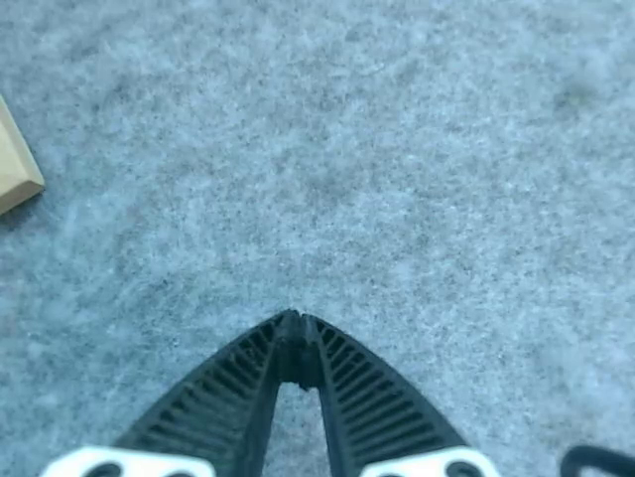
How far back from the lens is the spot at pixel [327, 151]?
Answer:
around 142 mm
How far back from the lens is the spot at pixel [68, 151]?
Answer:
around 145 mm
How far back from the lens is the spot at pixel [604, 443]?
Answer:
around 125 mm
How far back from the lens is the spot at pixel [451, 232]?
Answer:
around 137 mm
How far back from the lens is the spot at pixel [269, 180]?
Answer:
around 141 mm
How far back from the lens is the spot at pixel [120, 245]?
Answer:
around 140 mm
